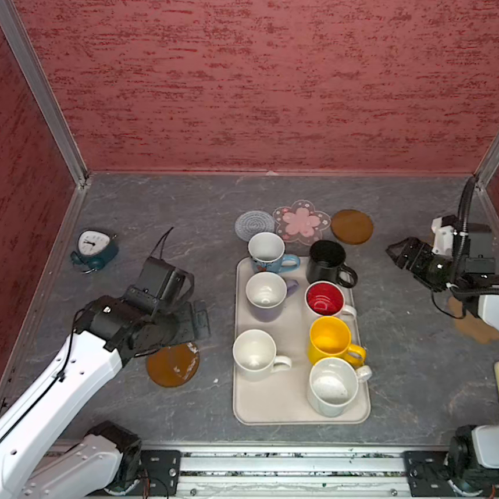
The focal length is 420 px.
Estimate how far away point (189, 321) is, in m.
0.703
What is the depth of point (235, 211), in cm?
115.5
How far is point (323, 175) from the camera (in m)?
1.254
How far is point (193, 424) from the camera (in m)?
0.820
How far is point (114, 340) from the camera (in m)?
0.513
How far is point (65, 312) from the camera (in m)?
0.965
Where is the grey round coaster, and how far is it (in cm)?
(248, 224), 111.9 cm
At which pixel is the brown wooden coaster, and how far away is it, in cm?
(352, 227), 111.7 cm
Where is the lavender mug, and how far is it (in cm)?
(267, 293), 97.3 cm
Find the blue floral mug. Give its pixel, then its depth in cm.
(266, 248), 100.2 cm
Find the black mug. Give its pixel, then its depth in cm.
(325, 256), 95.4 cm
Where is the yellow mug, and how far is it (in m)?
(329, 337), 0.895 m
